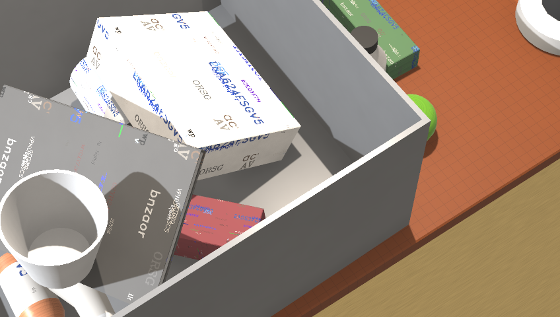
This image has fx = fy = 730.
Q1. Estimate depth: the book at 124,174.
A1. 68.1 centimetres.

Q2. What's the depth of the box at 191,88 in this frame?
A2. 79.4 centimetres.

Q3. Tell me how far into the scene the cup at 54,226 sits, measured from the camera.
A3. 67.9 centimetres.

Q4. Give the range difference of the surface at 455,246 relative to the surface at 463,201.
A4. 92.8 centimetres.

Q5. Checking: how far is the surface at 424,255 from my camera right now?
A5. 174.5 centimetres.

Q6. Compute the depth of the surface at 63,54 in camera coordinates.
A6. 88.3 centimetres.

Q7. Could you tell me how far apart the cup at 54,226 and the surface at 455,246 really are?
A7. 125.2 centimetres.

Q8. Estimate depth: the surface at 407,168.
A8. 67.6 centimetres.

